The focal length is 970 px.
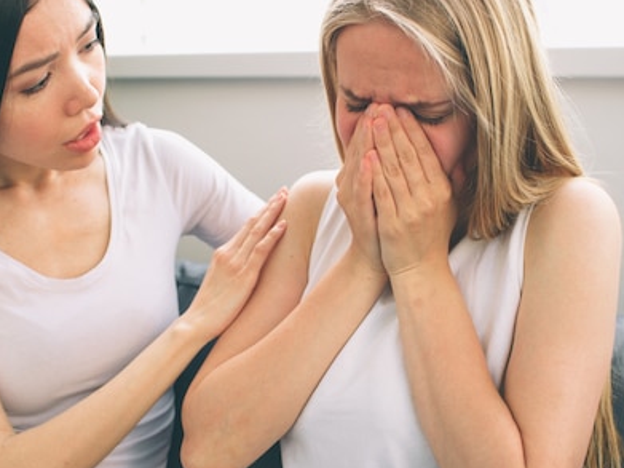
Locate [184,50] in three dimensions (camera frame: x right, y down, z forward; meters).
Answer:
(-0.28, -0.41, 2.12)

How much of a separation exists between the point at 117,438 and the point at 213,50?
105 cm

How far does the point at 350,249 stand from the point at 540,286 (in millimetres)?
238

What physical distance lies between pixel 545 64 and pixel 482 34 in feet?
0.35

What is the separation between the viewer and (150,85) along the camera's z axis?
2.01 m

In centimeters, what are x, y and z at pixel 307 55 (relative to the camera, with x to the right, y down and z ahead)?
(-1, -33, 176)

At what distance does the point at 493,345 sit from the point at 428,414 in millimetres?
110

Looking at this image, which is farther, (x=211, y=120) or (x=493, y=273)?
(x=211, y=120)

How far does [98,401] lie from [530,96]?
0.66 metres

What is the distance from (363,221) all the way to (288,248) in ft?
0.61

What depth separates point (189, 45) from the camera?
216 cm

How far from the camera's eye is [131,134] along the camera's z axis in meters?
1.50

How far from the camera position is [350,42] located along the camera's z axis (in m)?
1.09

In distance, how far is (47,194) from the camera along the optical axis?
4.60ft

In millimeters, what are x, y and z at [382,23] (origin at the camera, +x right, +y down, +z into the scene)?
(76, -228, 1049)

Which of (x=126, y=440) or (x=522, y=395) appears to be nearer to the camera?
(x=522, y=395)

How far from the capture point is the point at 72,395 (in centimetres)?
135

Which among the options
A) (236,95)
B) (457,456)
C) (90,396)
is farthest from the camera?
(236,95)

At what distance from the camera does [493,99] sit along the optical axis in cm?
104

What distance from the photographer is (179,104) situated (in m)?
1.98

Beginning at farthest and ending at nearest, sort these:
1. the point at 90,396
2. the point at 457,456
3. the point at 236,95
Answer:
the point at 236,95 > the point at 90,396 > the point at 457,456

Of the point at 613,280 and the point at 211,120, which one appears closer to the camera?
the point at 613,280

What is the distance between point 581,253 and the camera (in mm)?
1041
